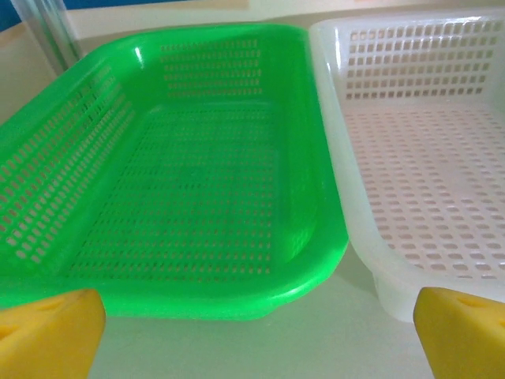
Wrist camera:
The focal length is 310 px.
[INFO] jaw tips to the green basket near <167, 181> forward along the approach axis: 0.230 metres
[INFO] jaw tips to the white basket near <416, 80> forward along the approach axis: 0.329 metres
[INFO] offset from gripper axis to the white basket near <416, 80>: right by 0.196 metres, up by 0.028 metres
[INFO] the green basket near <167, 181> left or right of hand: left
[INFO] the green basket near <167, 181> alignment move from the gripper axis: left by 0.094 metres, down by 0.063 metres
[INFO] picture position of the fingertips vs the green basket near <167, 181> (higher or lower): lower
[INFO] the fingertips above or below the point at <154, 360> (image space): above
